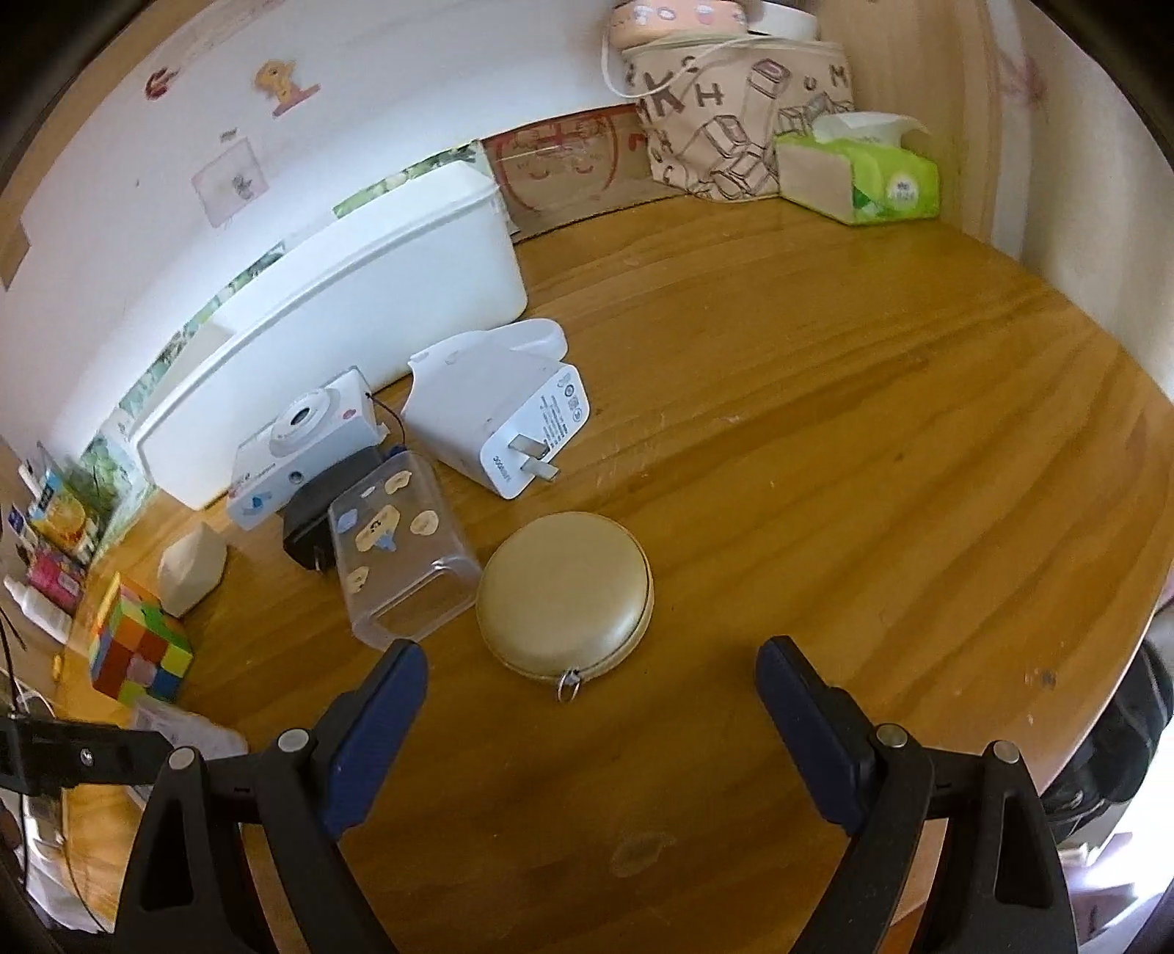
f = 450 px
Side to side, the width of the round beige compact is about 0.05 metres.
